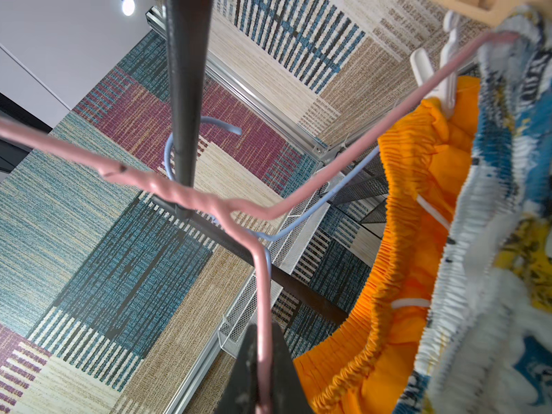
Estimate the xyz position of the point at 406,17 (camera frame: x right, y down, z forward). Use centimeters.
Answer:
(16.8, -22.9, 30.9)

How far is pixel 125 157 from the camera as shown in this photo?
0.52m

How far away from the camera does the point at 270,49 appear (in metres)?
0.46

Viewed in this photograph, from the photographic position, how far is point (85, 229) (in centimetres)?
47.7

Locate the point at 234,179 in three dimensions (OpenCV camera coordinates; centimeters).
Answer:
(-11.0, -6.5, 59.1)

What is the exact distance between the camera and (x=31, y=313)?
0.43m

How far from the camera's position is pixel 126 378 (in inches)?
18.72

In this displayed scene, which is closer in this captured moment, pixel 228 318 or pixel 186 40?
pixel 186 40

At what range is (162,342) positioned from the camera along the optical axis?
0.50 metres

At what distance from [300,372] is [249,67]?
1.907 feet

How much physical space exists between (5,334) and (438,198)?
724 mm

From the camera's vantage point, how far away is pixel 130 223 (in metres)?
0.51

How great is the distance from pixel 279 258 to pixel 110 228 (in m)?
0.38

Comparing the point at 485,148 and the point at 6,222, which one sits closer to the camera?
the point at 485,148

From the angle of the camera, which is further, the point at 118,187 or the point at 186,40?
the point at 118,187

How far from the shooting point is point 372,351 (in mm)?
158

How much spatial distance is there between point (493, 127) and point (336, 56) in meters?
0.34
